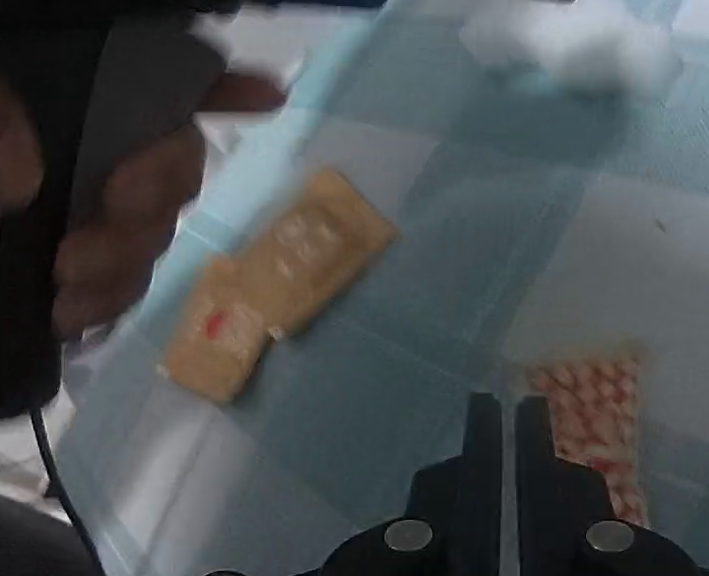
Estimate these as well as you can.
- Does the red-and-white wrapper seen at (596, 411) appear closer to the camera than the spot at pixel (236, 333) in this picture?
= Yes.
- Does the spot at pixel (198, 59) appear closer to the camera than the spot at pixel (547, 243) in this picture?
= Yes.
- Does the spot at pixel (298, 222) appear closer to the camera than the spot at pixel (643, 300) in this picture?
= No.
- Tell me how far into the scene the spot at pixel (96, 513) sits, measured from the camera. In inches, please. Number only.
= 10.5
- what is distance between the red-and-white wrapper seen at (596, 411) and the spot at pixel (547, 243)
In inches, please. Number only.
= 2.4
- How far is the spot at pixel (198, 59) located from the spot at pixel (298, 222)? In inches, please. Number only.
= 5.2
